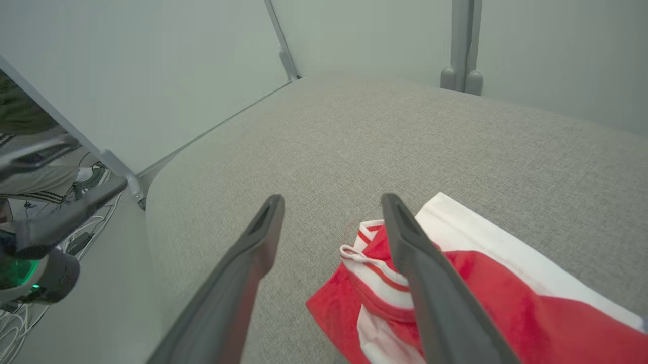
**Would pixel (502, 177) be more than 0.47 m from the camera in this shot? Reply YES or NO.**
NO.

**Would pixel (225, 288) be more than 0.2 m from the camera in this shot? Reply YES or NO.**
NO.

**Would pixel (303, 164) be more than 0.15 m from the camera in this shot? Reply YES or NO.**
YES.

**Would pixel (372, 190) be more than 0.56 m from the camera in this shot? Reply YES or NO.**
NO.

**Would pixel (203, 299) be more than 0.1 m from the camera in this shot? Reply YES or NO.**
NO.

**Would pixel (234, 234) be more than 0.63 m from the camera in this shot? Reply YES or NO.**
NO.

